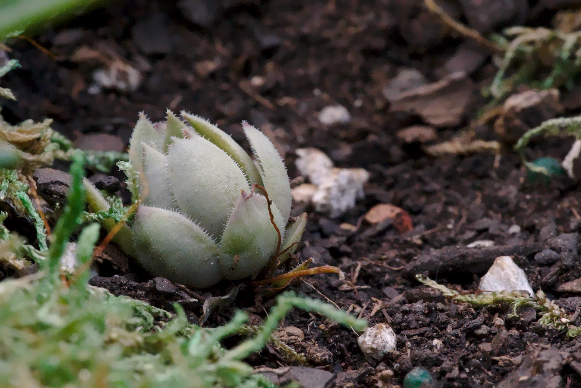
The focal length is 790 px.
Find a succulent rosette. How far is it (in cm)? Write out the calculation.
Position in the image: (205, 203)
Opposite edges: (130, 159), (294, 248)
Span in the image = sqrt((294 - 130)^2 + (248 - 159)^2) = 187 px
True span ≈ 2.2 cm
Distance = focal length * true span / span in the image = 790 * 2.2 / 187 = 9.3 cm
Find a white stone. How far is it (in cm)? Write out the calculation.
Position in the image: (328, 182)
Opposite edges: (295, 162), (355, 200)
Span in the image = sqrt((355 - 295)^2 + (200 - 162)^2) = 71 px
True span ≈ 1.1 cm
Distance = focal length * true span / span in the image = 790 * 1.1 / 71 = 12.2 cm
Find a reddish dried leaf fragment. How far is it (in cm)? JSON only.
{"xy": [390, 214], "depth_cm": 12.2}
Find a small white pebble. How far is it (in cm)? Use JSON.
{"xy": [505, 277], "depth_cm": 10.1}
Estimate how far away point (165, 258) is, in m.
0.093
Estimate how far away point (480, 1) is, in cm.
14.8
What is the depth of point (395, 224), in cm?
12.1
